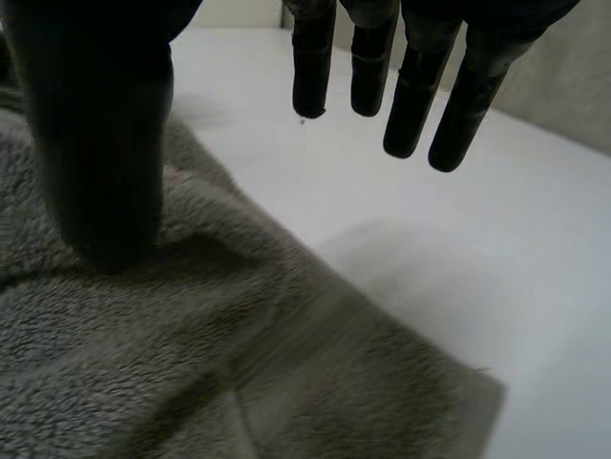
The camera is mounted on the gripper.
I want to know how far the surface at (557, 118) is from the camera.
Roughly 55.6 cm
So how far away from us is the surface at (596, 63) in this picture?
Roughly 50.5 cm
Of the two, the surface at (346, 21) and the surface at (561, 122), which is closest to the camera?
The surface at (561, 122)
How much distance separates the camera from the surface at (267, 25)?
Roughly 88.5 cm
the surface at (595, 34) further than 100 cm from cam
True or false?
False
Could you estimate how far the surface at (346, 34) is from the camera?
Roughly 79.5 cm
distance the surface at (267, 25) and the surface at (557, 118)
Roughly 64.8 cm
